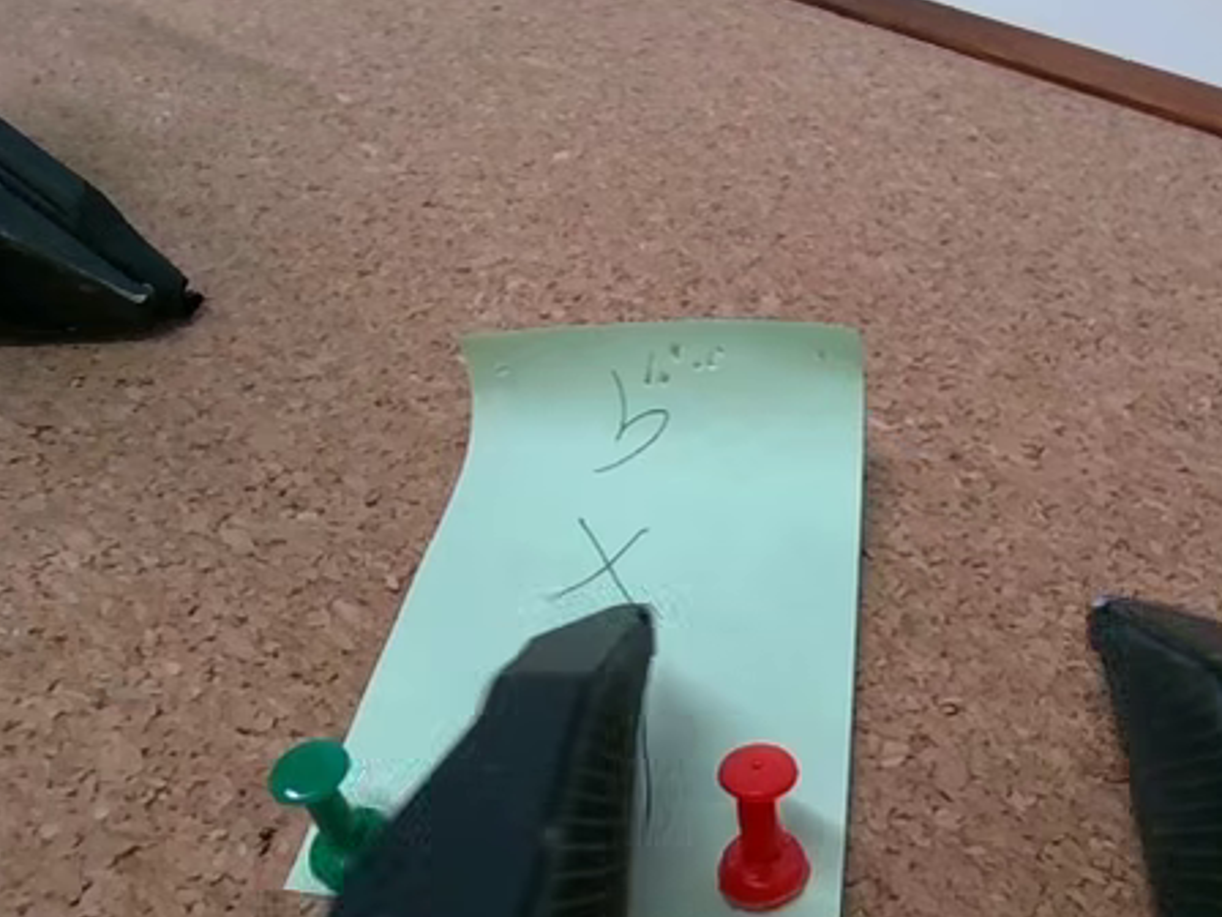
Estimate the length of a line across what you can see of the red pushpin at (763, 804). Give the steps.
Physical span ~ 1.4 cm
Endpoints: (763, 743), (763, 910)
Span in the image = 910 - 743 = 167 px
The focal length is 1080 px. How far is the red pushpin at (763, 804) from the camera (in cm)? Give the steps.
Depth = focal length * physical span / span in the image = 1080 * 1.4 / 167 = 9.1 cm
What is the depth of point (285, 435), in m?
0.140
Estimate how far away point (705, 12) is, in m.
0.252
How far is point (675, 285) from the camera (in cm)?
16.6
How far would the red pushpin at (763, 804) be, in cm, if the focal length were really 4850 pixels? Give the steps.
Depth = focal length * physical span / span in the image = 4850 * 1.4 / 167 = 40.7 cm
